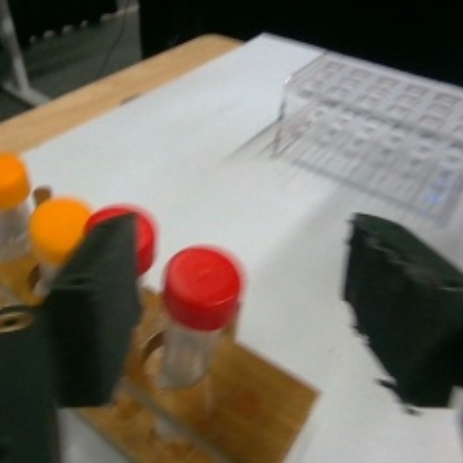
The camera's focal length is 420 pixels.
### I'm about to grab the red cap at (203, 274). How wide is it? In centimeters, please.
1.9 centimeters

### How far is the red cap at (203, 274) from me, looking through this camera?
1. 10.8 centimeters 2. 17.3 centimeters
1

